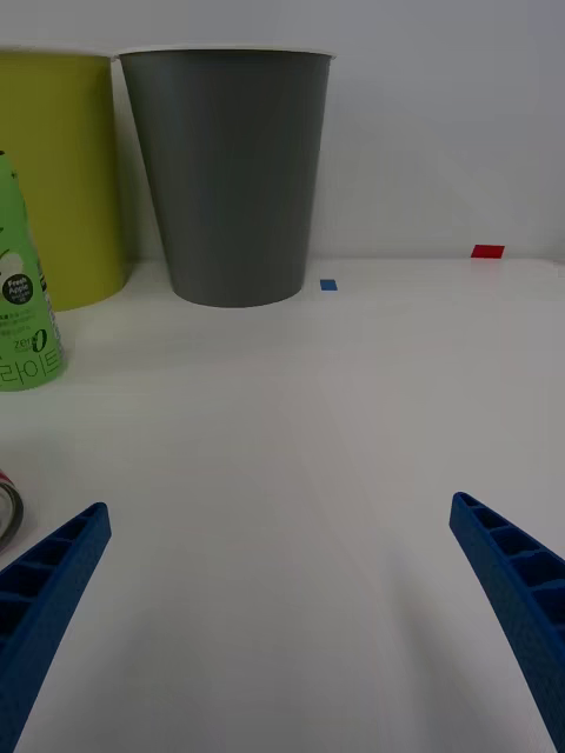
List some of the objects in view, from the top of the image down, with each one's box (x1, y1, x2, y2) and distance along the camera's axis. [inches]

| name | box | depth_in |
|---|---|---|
| yellow bin | [0, 49, 126, 311] | 15.6 |
| dark gray bin | [119, 49, 332, 307] | 15.6 |

